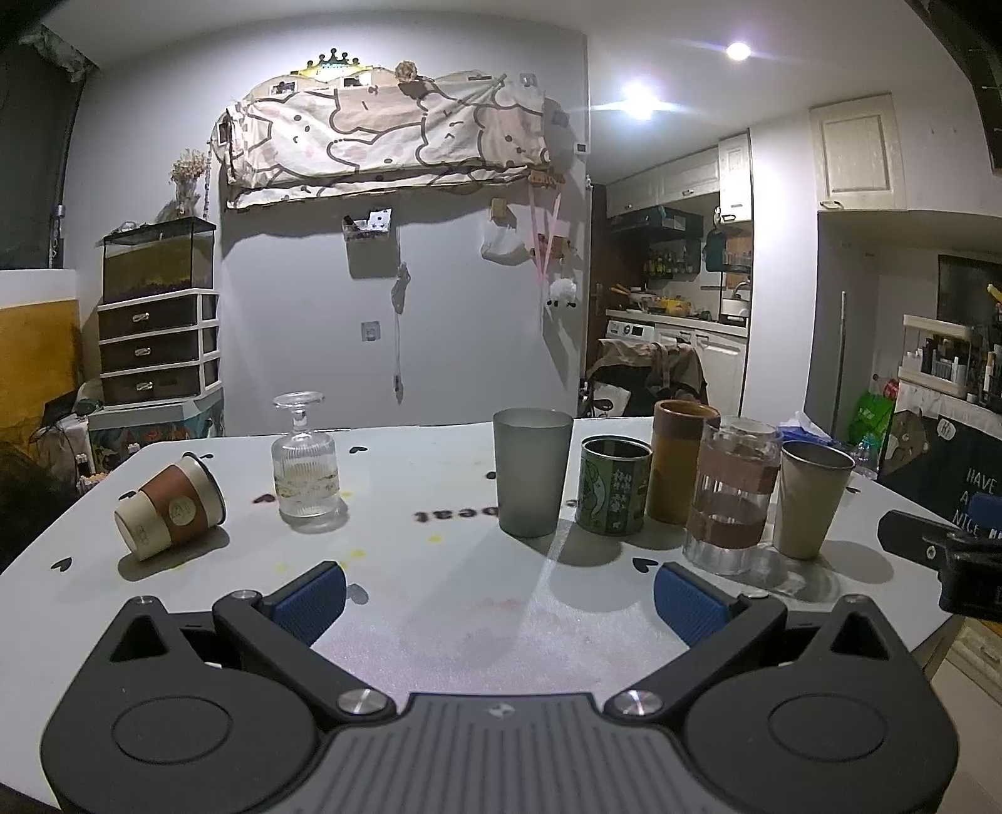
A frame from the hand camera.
The camera is separated from the brown-sleeved cream paper cup at (170,506) by fourteen inches.
The estimated length of the frosted grey tumbler is five inches.
From the camera's viewpoint, the farther of the smooth beige metal cup at (810,498) and the tall brown cylindrical cup at (679,470) is the tall brown cylindrical cup.
The range from the camera to the green printed tin can is seventeen inches.
